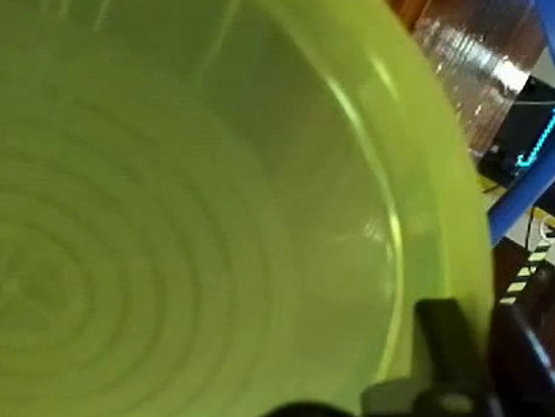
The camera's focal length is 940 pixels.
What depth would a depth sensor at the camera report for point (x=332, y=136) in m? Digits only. 0.175
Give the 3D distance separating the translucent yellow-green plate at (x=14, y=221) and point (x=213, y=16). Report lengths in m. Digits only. 0.066
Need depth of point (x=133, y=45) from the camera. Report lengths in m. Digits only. 0.181
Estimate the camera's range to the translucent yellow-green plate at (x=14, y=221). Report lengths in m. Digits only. 0.202
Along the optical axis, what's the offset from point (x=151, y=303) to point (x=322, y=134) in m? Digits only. -0.030
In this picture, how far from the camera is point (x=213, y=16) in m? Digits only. 0.172
